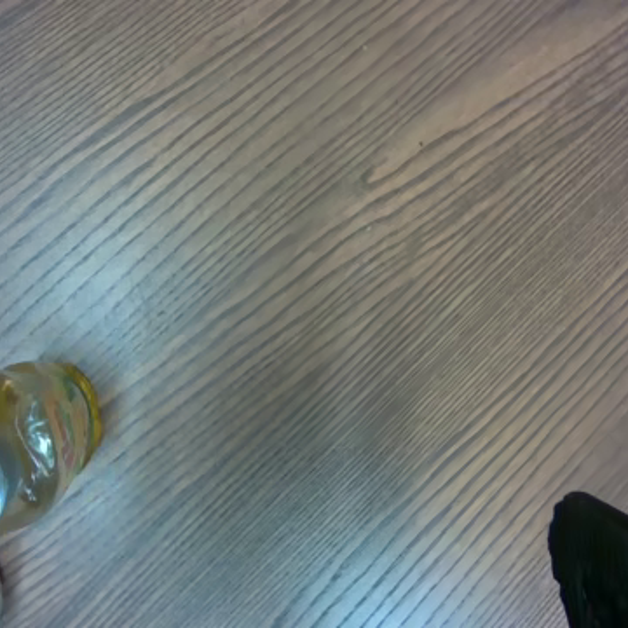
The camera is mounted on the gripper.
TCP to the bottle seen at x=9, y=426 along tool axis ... 3 inches
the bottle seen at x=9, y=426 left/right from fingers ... left: 4 inches
